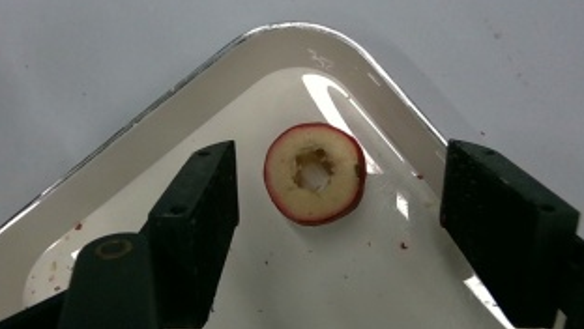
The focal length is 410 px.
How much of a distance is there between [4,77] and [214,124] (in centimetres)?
8.7

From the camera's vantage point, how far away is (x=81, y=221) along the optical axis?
142 millimetres

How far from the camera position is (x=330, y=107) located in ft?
0.431

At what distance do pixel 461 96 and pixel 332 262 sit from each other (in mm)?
67

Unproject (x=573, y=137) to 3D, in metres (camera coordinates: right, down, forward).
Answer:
(0.087, -0.008, 0.122)

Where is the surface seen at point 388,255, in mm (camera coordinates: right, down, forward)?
(29, 27, 124)

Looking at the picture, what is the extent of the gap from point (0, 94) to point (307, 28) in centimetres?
12.1

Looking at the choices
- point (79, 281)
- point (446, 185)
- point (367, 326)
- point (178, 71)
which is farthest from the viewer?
point (178, 71)

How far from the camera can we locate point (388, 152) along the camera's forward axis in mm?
127

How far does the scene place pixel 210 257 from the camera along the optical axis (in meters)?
0.079

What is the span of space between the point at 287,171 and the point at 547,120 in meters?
0.083

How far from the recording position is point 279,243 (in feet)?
0.425

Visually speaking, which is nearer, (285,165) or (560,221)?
(560,221)

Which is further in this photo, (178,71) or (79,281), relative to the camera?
(178,71)

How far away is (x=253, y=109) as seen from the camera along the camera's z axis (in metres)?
0.136

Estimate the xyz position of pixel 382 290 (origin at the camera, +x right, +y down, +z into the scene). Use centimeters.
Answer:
(2.7, 3.8, 12.3)

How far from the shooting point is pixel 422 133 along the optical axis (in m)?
0.113

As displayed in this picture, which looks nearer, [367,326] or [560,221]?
[560,221]

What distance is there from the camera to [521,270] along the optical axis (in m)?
0.070

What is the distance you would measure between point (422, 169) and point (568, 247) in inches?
2.29

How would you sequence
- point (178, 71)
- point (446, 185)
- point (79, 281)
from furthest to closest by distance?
point (178, 71), point (446, 185), point (79, 281)

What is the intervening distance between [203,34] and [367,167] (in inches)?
2.96

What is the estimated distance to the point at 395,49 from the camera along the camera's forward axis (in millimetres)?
133
